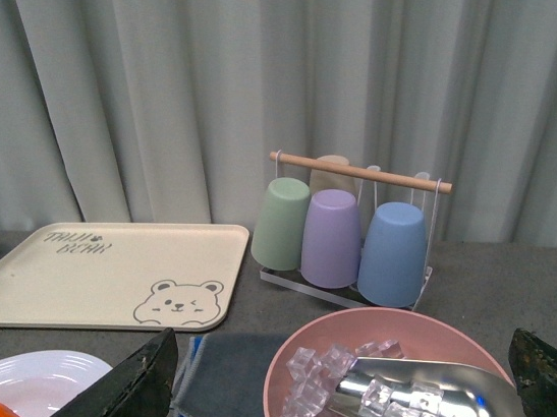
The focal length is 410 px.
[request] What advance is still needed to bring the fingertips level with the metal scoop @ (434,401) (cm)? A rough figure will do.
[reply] About 14 cm along the axis.
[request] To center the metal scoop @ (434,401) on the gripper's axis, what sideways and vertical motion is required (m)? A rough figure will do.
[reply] It's 0.10 m to the right and 0.20 m down.
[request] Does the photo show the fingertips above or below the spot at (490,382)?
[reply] The fingertips appear above the spot at (490,382) in the photo.
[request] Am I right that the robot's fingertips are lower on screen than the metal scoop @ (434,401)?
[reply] No.
